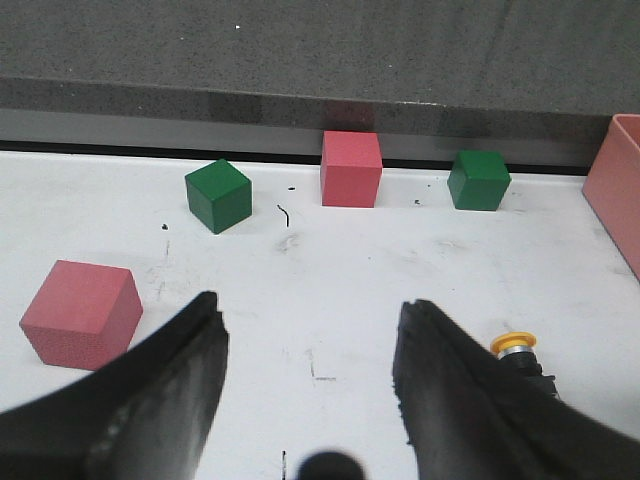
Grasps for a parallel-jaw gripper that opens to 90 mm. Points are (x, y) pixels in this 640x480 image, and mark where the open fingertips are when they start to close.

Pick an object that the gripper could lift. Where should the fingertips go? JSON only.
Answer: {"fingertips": [[175, 203], [261, 195]]}

